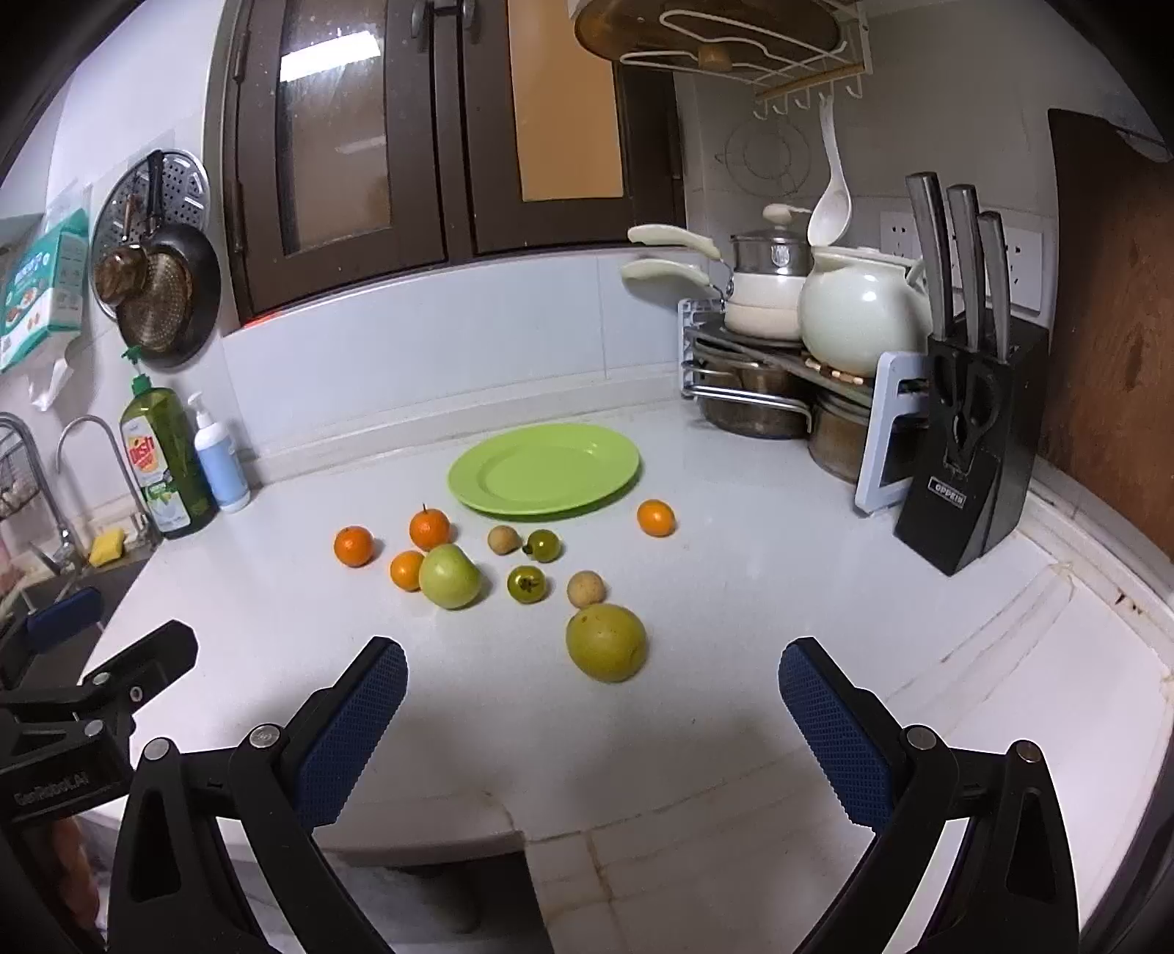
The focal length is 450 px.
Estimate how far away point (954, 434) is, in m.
0.29
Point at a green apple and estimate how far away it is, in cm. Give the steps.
Position in the image: (450, 577)
Endpoints: (425, 555), (473, 603)
Apparent span = sqrt((473 - 425)^2 + (603 - 555)^2) = 68 px
Real span ≈ 5.1 cm
Distance = focal length * real span / apparent span = 450 * 5.1 / 68 = 33.8 cm
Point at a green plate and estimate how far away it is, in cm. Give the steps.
Position in the image: (545, 469)
Endpoints: (447, 479), (641, 463)
Apparent span = sqrt((641 - 447)^2 + (479 - 463)^2) = 195 px
Real span ≈ 21.9 cm
Distance = focal length * real span / apparent span = 450 * 21.9 / 195 = 50.5 cm
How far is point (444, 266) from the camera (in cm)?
59.4
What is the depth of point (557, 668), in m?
0.29
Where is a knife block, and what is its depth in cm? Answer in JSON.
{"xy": [969, 469], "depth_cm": 28.1}
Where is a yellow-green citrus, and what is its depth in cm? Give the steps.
Position in the image: (606, 643)
Endpoints: (566, 643), (648, 643)
Apparent span = 648 - 566 = 82 px
Real span ≈ 5.0 cm
Distance = focal length * real span / apparent span = 450 * 5.0 / 82 = 27.4 cm
